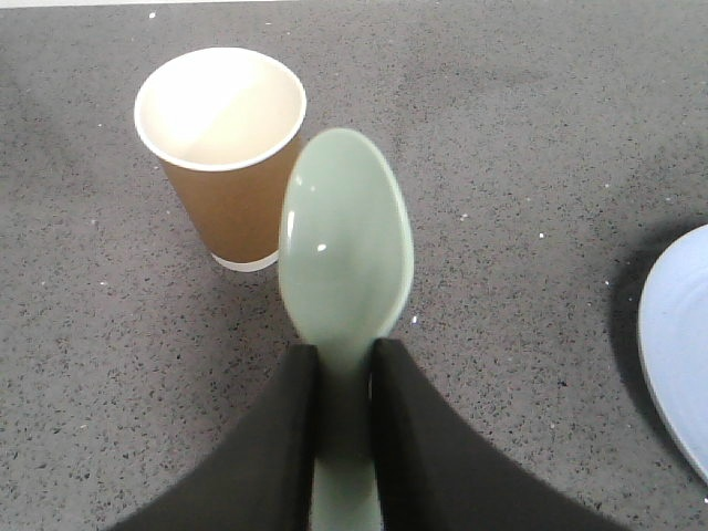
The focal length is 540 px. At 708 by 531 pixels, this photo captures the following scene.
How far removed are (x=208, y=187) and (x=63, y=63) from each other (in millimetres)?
304

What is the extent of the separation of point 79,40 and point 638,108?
0.506m

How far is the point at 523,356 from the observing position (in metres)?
0.356

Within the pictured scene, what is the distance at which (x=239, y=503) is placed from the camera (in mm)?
63

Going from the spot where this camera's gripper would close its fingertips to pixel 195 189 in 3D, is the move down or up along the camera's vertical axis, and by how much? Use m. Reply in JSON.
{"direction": "up", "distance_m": 0.057}

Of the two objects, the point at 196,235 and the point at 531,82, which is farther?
the point at 531,82

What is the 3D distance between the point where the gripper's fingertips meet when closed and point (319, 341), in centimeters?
0.9

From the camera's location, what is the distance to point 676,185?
1.428 feet

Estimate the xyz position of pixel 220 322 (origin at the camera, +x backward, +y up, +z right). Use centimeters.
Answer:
(-36.2, -5.4, -7.9)

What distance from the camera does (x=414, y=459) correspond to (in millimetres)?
75

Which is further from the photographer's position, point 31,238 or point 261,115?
point 31,238

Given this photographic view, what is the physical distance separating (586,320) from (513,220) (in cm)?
8.8

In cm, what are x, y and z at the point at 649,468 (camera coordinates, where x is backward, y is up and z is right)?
(-32.2, -13.3, 18.1)

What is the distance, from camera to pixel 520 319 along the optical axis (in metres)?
0.370

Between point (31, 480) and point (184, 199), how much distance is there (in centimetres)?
17.9

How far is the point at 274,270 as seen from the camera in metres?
0.384

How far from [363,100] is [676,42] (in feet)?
1.040

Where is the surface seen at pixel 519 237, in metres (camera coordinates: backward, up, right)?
(-0.405, 0.003, 0.133)

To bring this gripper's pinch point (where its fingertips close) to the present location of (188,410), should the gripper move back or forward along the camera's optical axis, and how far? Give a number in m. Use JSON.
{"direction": "forward", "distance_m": 0.210}

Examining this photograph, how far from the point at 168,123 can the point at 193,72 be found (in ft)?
0.107

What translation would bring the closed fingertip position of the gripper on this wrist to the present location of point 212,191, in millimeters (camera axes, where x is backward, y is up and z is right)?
(-162, 56, -66)

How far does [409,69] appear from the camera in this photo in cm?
49.9

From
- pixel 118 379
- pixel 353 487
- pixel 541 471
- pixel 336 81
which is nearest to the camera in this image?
pixel 353 487

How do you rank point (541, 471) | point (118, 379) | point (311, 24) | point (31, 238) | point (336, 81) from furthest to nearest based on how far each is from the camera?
1. point (311, 24)
2. point (336, 81)
3. point (31, 238)
4. point (118, 379)
5. point (541, 471)

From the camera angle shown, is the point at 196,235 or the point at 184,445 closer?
the point at 184,445

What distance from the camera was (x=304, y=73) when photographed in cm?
49.2

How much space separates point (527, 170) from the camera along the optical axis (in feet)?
1.441
